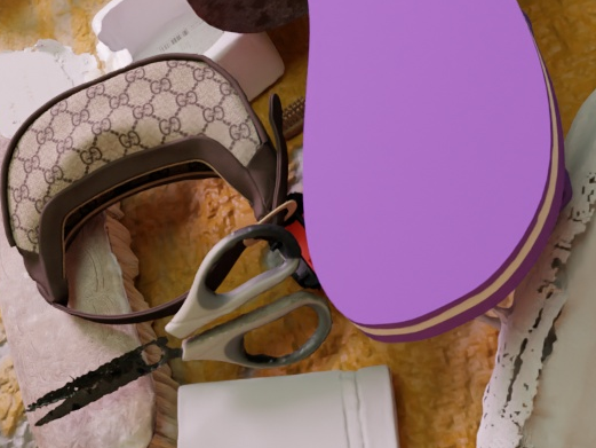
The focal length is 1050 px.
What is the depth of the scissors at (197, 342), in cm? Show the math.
Edges: (26, 408), (305, 264)
Real size across the line of sight ≈ 16.2 cm
Size in pixels = √((305 − 26)² + (408 − 264)²) = 314 px
Distance from the camera = focal length × real size / size in pixels = 1050 × 16.2 / 314 = 54.2 cm
